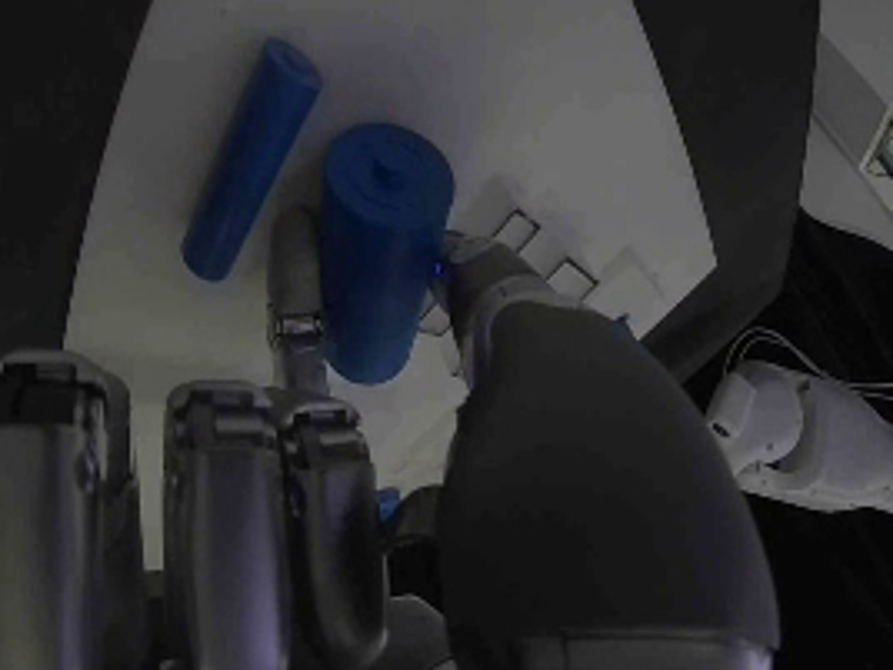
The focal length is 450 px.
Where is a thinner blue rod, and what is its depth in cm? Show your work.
Position in the image: (251, 158)
Endpoints: (190, 272), (299, 55)
Apparent span = √((299 − 190)² + (272 − 55)²) = 243 px
True span ≈ 5.1 cm
Distance from the camera = focal length × true span / apparent span = 450 × 5.1 / 243 = 9.4 cm
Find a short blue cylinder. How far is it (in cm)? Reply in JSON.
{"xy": [381, 241], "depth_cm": 10.3}
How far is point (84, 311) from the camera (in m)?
0.116
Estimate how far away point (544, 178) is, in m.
0.157
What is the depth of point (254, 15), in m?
0.083
